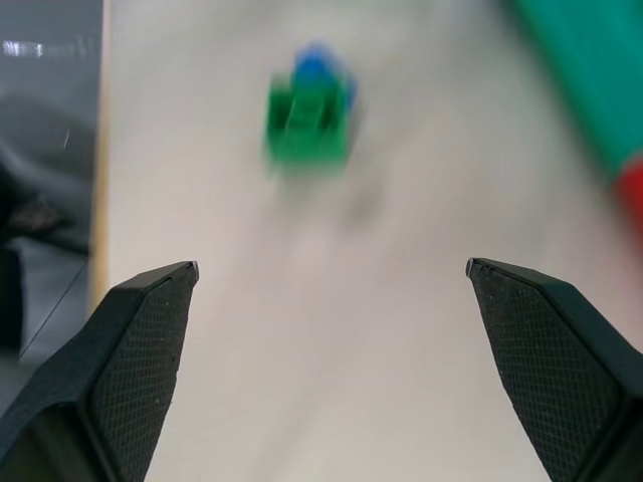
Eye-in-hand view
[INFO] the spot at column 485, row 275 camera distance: 10 cm.
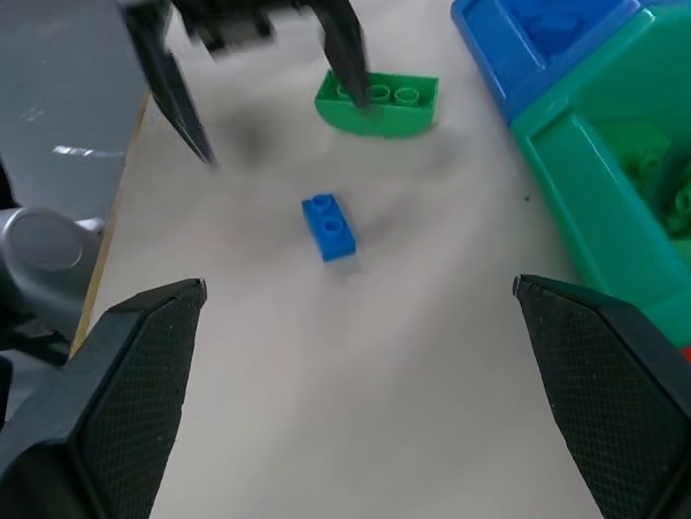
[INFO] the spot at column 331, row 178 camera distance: 25 cm.
